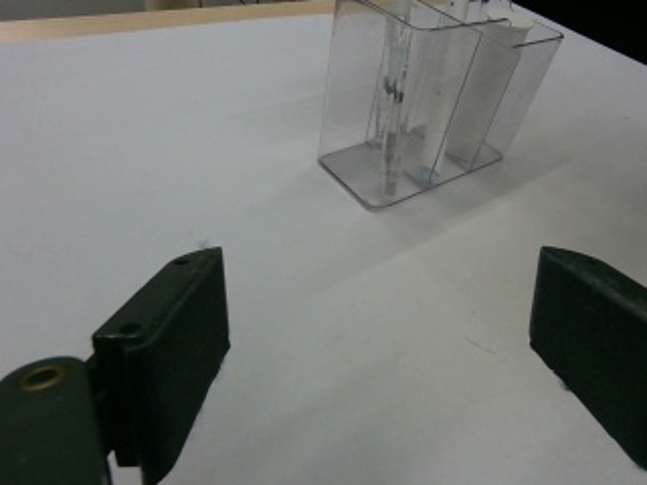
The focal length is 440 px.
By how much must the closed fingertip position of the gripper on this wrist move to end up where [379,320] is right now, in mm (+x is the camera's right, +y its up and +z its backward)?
(10, -28, -85)

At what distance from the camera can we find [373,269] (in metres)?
0.220

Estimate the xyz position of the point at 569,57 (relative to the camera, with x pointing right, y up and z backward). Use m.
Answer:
(0.276, 0.208, -0.477)

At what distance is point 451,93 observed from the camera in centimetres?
21.5

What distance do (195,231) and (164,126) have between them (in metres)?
0.101

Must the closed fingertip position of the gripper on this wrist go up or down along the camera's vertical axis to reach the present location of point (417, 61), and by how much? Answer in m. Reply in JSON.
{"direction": "up", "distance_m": 0.085}

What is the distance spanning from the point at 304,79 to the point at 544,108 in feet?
0.695

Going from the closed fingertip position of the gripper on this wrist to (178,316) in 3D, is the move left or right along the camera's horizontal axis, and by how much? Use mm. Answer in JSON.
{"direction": "left", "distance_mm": 40}

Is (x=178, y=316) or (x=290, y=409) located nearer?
(x=178, y=316)

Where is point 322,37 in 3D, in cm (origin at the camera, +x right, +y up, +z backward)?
(-0.1, 19.9, -42.5)

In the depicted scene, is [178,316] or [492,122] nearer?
[178,316]

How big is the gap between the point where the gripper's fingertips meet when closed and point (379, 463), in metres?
0.083

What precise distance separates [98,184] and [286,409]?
6.32 inches

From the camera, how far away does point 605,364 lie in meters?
0.075

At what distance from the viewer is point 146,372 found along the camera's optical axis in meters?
0.066

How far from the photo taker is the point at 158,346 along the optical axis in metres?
0.068

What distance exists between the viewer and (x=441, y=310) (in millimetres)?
206

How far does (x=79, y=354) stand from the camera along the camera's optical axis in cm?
17.2

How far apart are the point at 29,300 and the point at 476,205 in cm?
23.5

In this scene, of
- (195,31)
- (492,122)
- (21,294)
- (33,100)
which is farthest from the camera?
(195,31)

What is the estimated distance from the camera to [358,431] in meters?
0.162

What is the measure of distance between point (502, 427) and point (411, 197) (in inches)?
5.49

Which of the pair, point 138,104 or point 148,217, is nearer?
point 148,217

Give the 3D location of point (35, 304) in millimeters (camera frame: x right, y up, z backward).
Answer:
(-118, -25, -186)

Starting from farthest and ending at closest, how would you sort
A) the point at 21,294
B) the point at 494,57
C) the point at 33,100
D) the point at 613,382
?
the point at 33,100, the point at 494,57, the point at 21,294, the point at 613,382

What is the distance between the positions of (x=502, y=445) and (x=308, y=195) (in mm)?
159

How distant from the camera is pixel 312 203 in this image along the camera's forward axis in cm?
25.0
